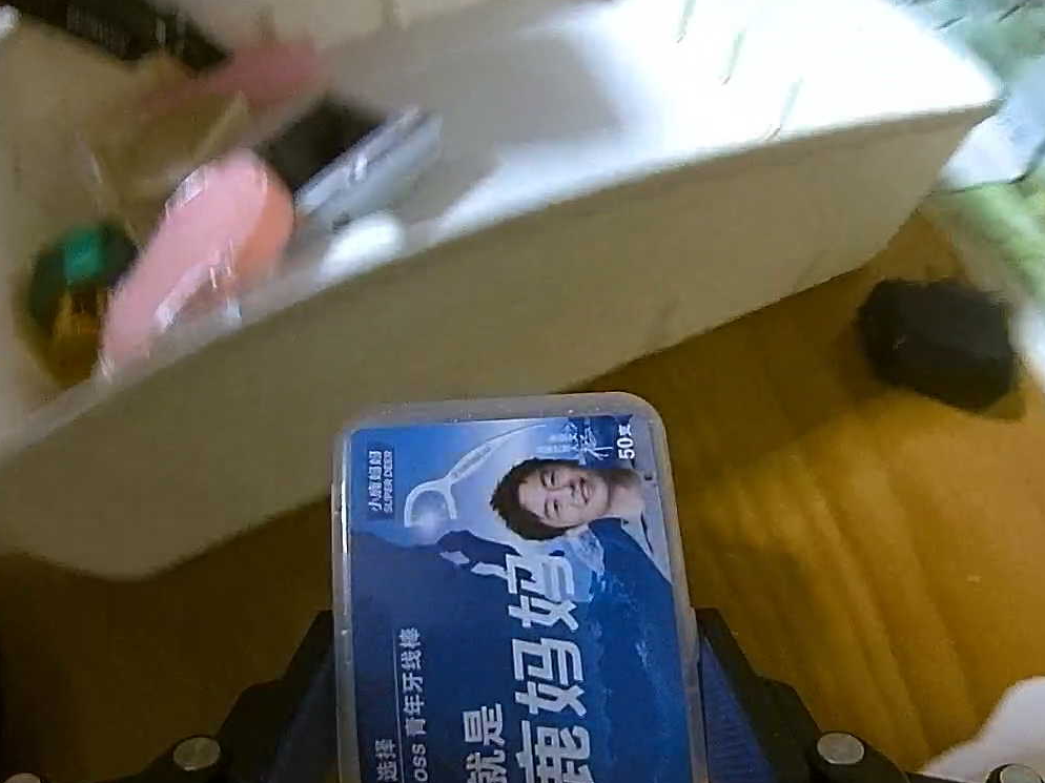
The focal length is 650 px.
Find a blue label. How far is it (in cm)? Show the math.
Position in the image: (519, 686)
Edge pixels: (354, 667), (679, 642)
Size in the image = √((679 - 354)² + (667 - 642)²) = 326 px
Real size ≈ 5.3 cm
Distance = focal length × real size / size in the image = 650 × 5.3 / 326 = 10.6 cm
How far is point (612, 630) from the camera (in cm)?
10.3
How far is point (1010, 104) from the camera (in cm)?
23.0
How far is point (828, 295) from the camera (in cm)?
21.1
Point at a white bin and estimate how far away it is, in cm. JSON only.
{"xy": [689, 122], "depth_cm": 24.5}
